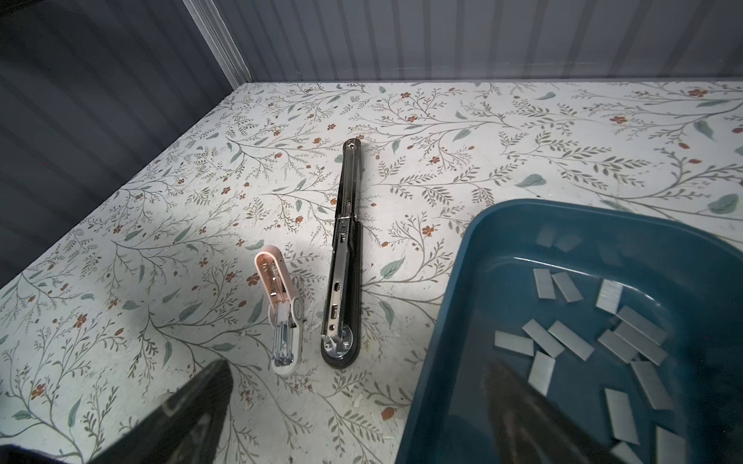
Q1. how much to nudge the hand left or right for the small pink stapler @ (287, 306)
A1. 6.8cm left

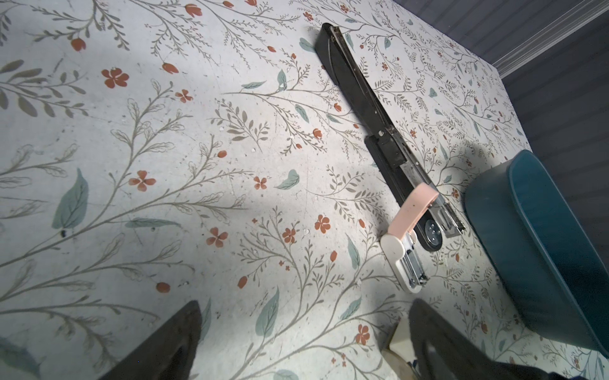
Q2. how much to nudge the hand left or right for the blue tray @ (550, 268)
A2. 28.8cm right

